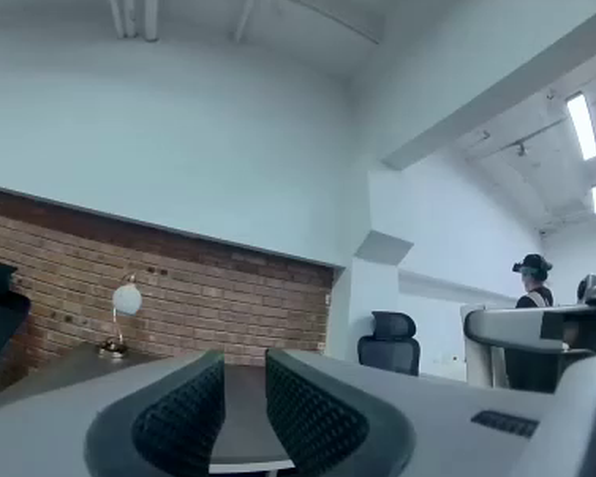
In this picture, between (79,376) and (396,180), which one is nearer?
(79,376)

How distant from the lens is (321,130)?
173.5 cm

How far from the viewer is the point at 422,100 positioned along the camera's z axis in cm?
135.1

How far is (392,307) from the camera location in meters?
1.594

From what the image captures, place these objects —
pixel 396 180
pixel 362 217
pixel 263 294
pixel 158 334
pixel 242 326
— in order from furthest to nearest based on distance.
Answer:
pixel 396 180
pixel 362 217
pixel 263 294
pixel 242 326
pixel 158 334

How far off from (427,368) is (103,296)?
8.534ft

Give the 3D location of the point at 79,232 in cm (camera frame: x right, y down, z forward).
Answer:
(-114.7, -2.7, 94.3)

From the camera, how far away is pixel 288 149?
5.058 feet

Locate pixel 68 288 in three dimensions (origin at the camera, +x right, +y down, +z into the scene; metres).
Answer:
(-1.156, 0.271, 0.864)

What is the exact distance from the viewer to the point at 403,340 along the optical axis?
1.420 meters

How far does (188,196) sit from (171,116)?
547 mm

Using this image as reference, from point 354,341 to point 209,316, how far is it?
0.867m

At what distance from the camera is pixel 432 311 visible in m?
2.149

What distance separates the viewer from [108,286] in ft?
3.201

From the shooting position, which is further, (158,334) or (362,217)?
(362,217)

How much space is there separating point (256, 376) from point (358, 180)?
1.333 meters

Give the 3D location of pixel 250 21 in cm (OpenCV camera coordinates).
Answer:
(-29.0, -175.0, 149.4)

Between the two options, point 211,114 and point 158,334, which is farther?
point 211,114

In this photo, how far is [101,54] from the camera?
1.026 m

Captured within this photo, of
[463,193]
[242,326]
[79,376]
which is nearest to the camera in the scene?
[79,376]

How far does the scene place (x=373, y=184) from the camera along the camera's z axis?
1.529 metres

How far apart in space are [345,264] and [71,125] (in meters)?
1.863

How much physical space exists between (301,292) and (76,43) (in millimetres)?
2401
